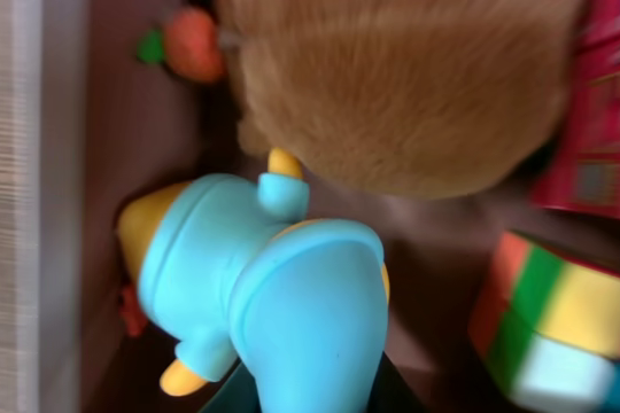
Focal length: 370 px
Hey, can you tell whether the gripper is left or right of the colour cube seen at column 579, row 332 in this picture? left
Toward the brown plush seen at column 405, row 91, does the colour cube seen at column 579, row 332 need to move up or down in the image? up
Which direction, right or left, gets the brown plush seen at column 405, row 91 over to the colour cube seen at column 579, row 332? right
